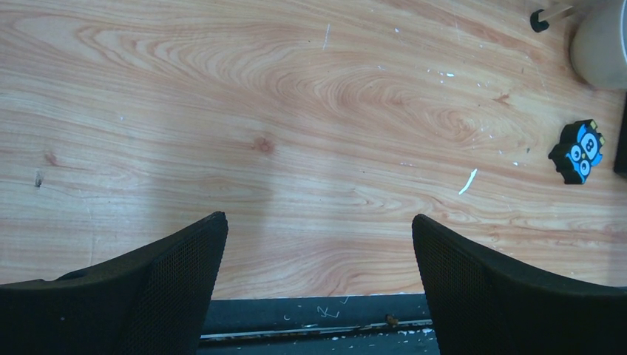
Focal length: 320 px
[request] Quick one: is the owl block at (575, 155) under 7 cm wide? Answer in JSON.
[reply] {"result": true}
